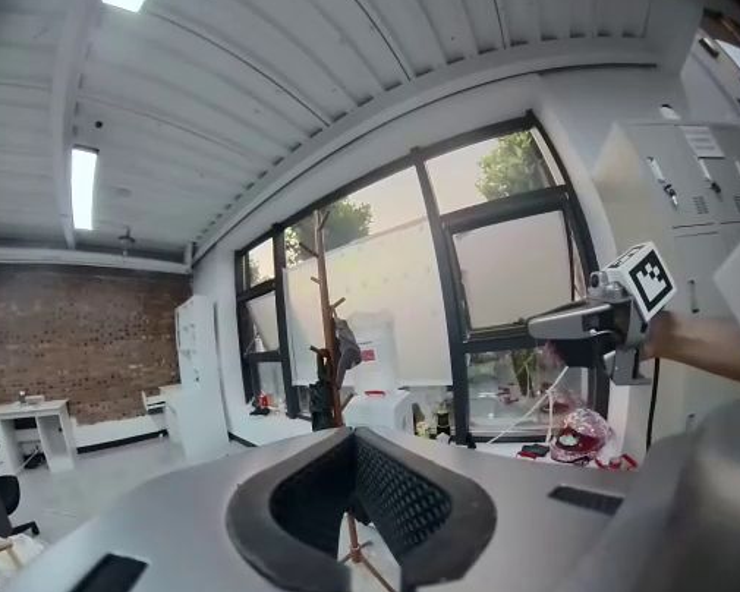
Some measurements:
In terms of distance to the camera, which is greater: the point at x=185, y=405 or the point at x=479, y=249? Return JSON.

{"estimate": "point at x=185, y=405"}

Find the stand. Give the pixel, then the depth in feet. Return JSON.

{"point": [328, 328], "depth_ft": 2.6}

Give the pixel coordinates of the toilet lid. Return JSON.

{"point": null}

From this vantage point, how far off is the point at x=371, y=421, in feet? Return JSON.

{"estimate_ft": 3.4}

